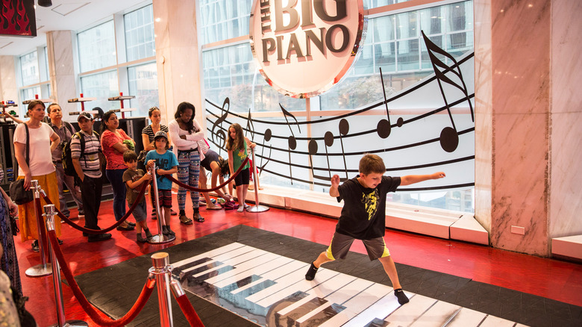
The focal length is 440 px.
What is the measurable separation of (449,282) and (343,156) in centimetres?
281

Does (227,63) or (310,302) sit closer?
(310,302)

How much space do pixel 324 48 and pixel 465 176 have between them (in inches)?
101

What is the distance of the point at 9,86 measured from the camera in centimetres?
1842

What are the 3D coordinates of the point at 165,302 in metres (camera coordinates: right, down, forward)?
(-0.66, 0.73, 2.31)

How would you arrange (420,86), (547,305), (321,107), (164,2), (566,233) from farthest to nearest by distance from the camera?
(164,2) → (321,107) → (420,86) → (566,233) → (547,305)

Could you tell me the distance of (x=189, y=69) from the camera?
335 inches

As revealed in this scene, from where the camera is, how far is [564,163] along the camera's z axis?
14.2ft

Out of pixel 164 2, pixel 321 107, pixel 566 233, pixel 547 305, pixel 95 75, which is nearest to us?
pixel 547 305

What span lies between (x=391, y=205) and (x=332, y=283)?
2.22 metres

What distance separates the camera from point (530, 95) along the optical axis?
4301mm

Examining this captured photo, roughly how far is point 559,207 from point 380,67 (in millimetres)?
2672

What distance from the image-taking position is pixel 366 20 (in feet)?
18.8

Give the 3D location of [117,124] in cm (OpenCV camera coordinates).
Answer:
(-228, -51, 577)

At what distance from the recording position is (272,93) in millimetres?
7324

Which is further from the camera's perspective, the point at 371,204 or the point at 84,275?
the point at 84,275

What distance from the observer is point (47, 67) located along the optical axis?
15.9 metres

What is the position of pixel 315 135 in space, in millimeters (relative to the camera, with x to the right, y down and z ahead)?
(369, -426, 6699)

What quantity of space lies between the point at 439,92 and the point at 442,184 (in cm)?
111

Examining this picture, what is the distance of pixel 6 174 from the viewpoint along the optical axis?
26.6 feet

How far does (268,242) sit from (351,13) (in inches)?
124

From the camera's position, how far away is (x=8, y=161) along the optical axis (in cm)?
807

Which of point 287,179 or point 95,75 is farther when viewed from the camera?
point 95,75
